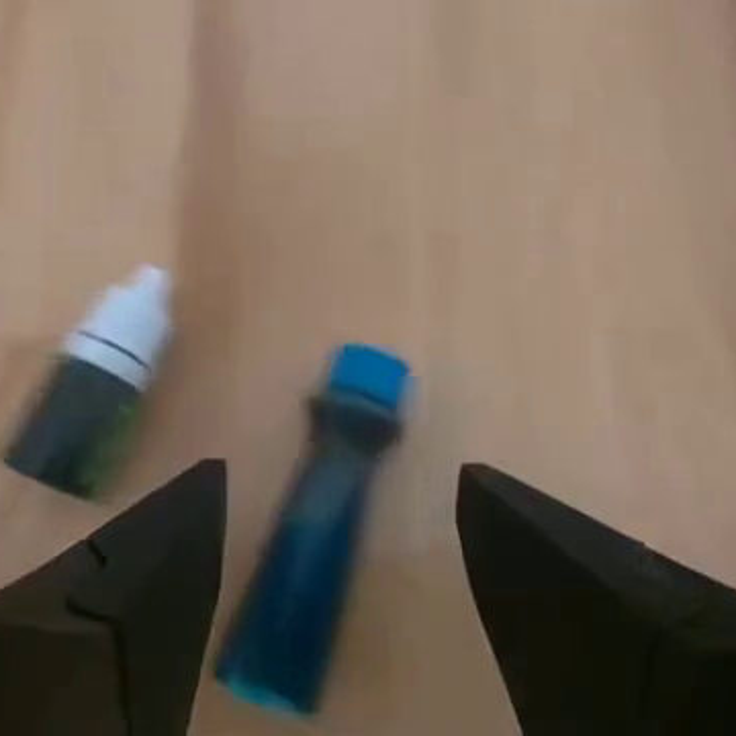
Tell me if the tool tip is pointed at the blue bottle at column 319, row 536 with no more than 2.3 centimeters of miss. yes
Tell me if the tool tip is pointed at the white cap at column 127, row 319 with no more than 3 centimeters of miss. no
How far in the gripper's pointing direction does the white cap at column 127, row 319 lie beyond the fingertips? 3.1 centimeters
